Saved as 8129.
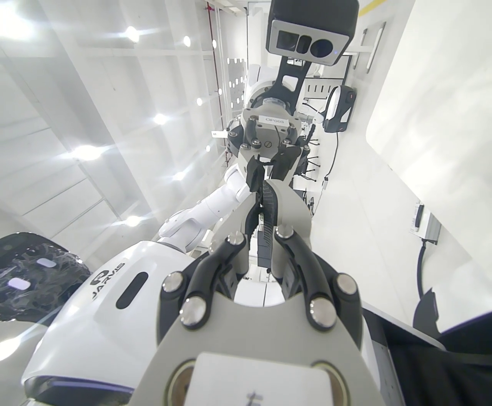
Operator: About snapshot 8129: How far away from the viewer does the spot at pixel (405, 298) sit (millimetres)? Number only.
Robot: 1188
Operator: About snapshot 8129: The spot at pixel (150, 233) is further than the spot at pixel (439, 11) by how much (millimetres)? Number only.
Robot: 4545
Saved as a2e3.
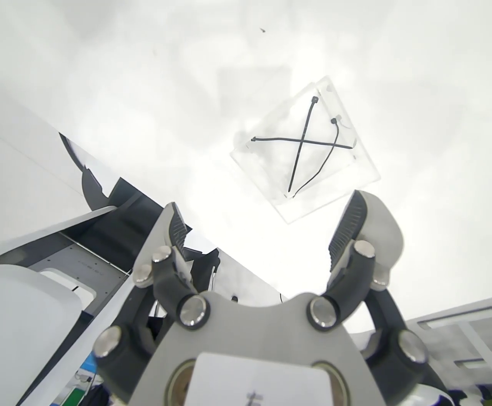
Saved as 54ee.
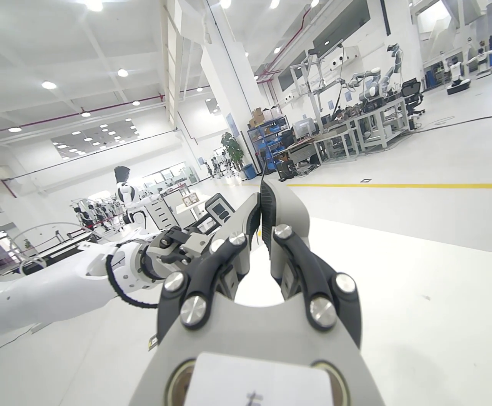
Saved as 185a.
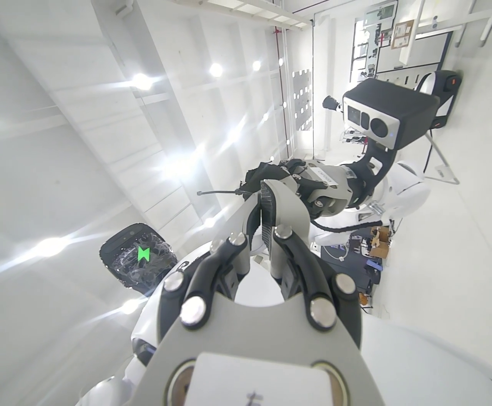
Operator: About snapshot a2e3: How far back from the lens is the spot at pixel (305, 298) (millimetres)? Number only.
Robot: 62
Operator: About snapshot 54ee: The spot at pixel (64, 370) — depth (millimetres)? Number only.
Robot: 1429
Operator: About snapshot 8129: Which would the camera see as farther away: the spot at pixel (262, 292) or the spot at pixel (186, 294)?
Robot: spot at pixel (262, 292)
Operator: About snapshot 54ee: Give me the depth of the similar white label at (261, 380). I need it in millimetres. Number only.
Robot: 46
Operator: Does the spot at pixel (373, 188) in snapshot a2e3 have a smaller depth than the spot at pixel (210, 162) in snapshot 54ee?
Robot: Yes.
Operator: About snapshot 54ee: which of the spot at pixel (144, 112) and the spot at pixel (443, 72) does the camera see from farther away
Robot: spot at pixel (144, 112)
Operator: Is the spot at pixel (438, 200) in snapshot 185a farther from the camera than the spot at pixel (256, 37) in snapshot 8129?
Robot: No.
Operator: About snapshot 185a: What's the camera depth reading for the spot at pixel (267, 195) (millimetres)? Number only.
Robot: 112
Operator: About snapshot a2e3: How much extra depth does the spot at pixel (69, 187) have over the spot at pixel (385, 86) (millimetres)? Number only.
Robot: 985
